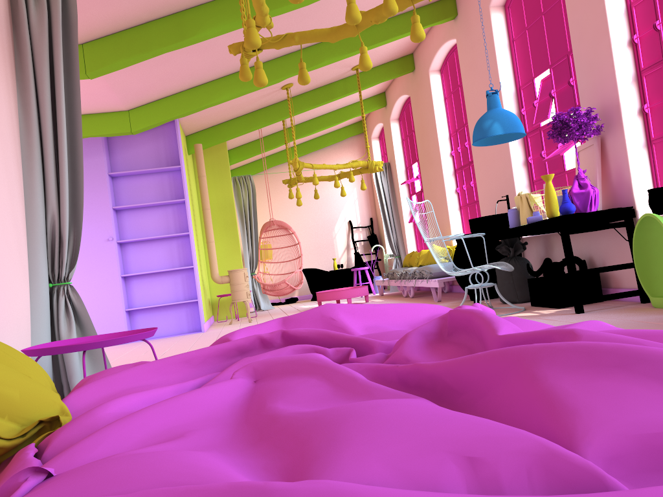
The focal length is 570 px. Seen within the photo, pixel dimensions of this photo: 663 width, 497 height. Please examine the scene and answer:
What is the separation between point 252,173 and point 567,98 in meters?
8.60

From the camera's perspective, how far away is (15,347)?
292 centimetres

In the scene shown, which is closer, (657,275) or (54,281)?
(54,281)

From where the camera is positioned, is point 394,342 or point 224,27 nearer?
point 394,342

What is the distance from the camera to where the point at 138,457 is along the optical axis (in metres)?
0.74

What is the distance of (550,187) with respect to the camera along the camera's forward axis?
16.5 feet

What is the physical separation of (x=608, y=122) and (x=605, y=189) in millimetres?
591

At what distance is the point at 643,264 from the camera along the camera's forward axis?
15.0ft

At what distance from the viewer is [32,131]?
338 cm

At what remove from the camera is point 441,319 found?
145 centimetres

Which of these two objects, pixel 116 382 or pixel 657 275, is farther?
pixel 657 275

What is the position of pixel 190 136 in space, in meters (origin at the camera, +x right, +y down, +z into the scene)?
(-2.27, -1.92, 9.25)

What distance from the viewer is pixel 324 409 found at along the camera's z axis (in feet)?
2.99

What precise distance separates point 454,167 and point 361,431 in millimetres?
8835

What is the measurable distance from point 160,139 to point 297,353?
7.34m

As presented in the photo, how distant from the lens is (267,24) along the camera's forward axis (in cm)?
397

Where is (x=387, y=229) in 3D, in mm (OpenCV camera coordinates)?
(1182, -543, 12118)

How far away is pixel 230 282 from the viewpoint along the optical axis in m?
8.75

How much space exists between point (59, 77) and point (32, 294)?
1294 millimetres

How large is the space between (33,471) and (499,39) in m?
7.25

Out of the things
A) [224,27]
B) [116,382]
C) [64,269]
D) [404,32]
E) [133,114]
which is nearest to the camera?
[116,382]

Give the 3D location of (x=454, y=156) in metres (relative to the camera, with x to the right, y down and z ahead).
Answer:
(1.97, -1.57, 9.17)

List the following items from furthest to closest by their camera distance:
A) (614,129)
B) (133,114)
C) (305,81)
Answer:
(133,114)
(614,129)
(305,81)
